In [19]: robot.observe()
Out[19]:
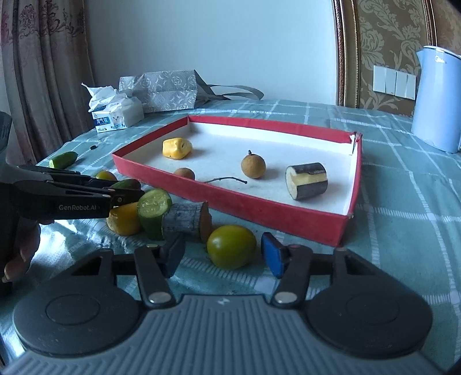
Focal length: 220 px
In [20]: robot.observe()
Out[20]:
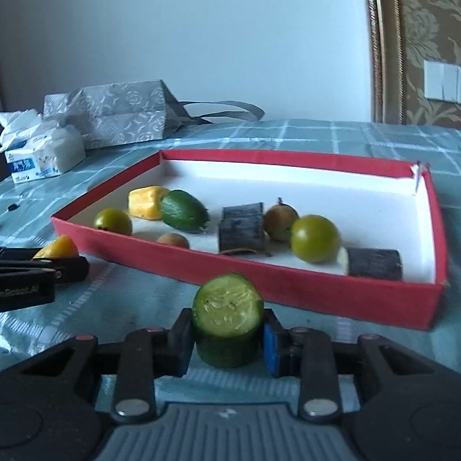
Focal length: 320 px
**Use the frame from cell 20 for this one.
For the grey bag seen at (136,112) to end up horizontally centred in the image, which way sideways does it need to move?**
right

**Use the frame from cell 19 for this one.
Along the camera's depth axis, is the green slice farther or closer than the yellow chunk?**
closer

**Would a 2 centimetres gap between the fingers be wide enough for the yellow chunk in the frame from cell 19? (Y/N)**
N.

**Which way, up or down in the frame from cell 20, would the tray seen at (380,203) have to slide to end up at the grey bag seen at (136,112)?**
up

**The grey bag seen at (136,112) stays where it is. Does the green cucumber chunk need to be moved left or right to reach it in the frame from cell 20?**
left

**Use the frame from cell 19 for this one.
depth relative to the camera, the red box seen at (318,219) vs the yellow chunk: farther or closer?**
closer

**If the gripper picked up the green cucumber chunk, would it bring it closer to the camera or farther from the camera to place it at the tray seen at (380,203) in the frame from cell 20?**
farther

